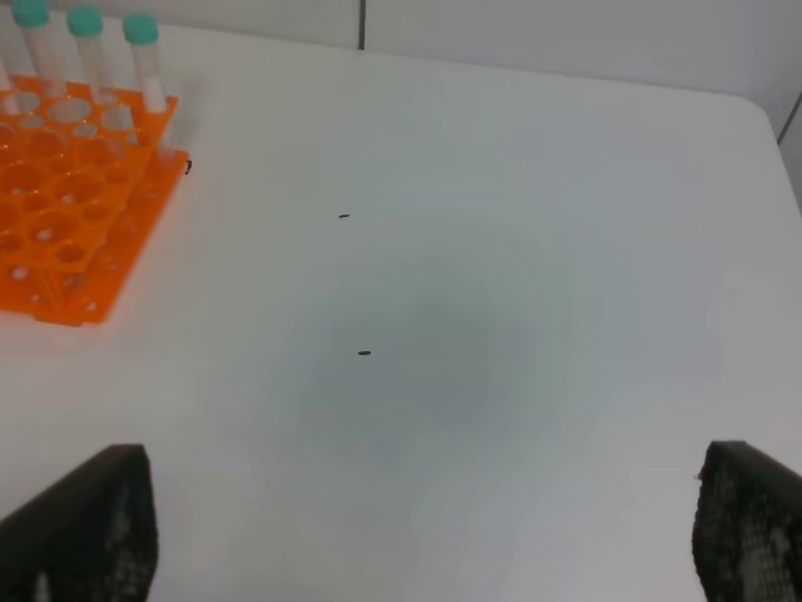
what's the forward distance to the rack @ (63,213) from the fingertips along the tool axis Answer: 343 mm.
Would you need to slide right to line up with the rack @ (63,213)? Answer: No.
